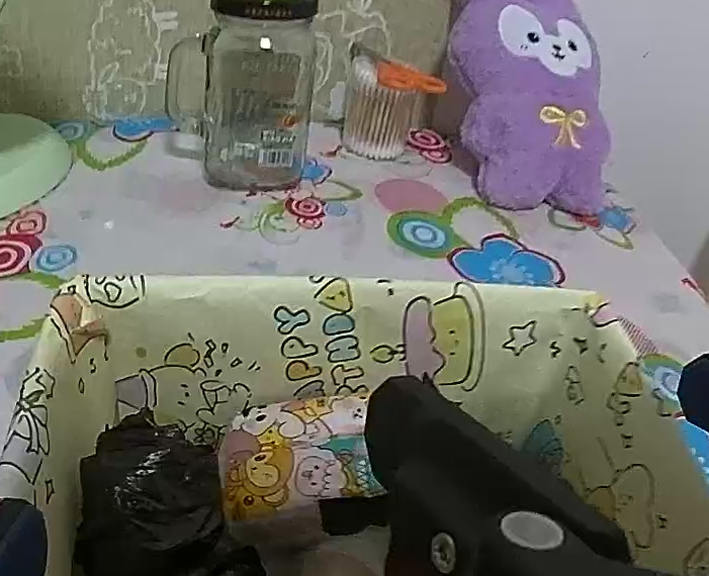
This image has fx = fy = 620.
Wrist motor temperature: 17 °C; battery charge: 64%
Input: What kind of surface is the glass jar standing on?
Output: A table with a colourful floral cloth
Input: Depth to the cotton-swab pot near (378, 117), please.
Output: Approx. 495 mm
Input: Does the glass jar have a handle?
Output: Yes, on its left side
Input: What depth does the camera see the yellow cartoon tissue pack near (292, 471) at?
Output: Approx. 181 mm
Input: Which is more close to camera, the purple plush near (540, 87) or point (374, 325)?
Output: Point (374, 325)
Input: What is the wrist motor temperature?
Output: 17 °C
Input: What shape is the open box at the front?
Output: The box is rectangular with an open top.
